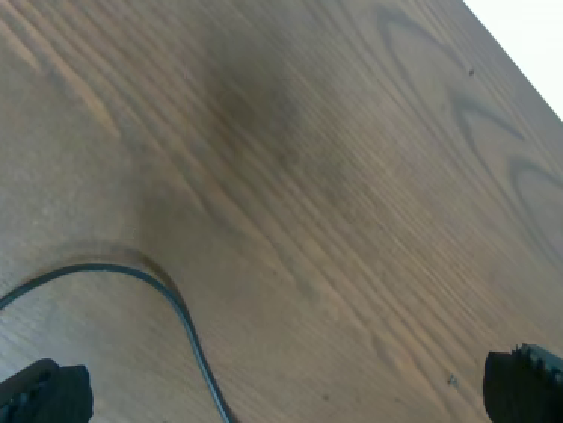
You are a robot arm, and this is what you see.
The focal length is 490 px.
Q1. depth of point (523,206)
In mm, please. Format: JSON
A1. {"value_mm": 495}

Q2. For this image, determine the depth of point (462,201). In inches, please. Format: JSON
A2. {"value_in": 18.0}

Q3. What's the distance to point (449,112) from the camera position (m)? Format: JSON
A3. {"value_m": 0.465}

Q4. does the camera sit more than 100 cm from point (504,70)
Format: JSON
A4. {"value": false}

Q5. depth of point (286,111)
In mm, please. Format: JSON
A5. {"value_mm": 382}

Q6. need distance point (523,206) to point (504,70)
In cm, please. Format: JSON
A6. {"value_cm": 14.5}

